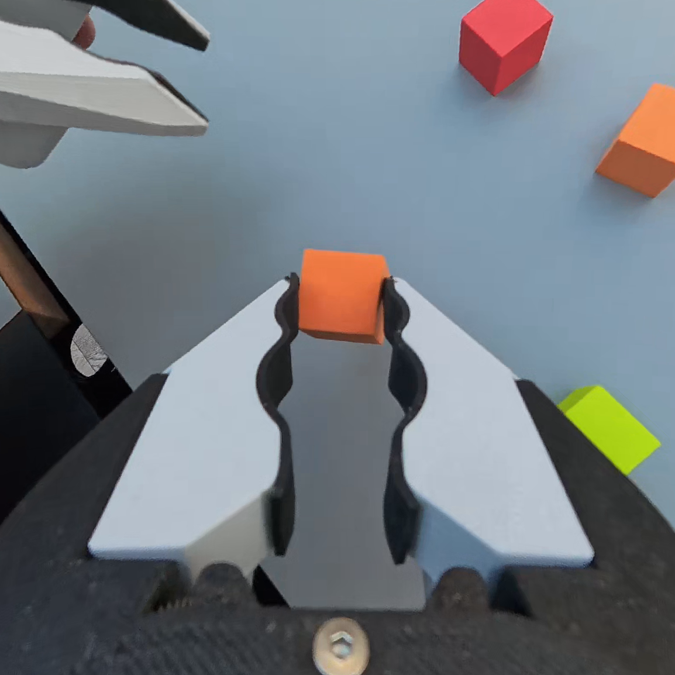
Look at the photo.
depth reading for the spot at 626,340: 17.8 cm.
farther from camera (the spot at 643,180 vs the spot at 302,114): The spot at 302,114.
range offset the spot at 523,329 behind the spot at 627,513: 11.8 cm.
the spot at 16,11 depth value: 15.9 cm.
